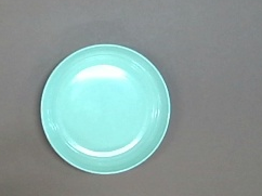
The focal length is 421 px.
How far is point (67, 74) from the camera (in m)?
0.65
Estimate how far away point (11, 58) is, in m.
0.65
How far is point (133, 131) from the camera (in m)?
0.66
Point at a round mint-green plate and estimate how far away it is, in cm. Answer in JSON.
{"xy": [105, 107], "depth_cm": 65.7}
